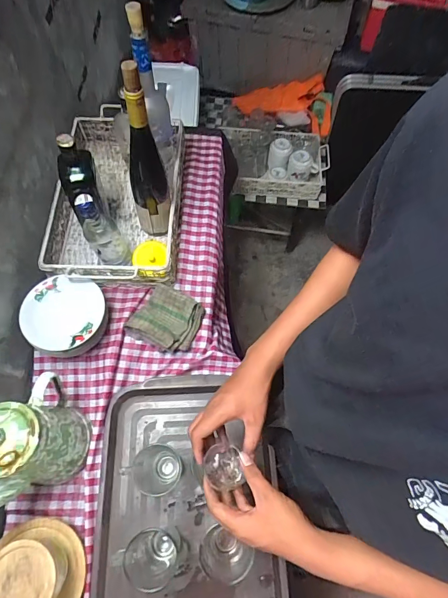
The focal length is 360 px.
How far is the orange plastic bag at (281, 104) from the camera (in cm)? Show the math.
Endpoints: (233, 104), (324, 81)
Real span ~ 36.7 cm
Span in the image = sqrt((324 - 233)**2 + (104 - 81)**2) = 94 px
Depth = focal length * real span / span in the image = 360 * 36.7 / 94 = 140.6 cm
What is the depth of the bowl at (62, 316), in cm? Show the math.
Endpoints: (18, 317), (108, 317)
Real span ~ 17.2 cm
Span in the image = 108 - 18 = 90 px
Depth = focal length * real span / span in the image = 360 * 17.2 / 90 = 68.8 cm
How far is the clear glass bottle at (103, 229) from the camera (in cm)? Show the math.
Endpoints: (78, 194), (125, 265)
Real span ~ 16.2 cm
Span in the image = sqrt((125 - 78)**2 + (265 - 194)**2) = 85 px
Depth = focal length * real span / span in the image = 360 * 16.2 / 85 = 68.6 cm
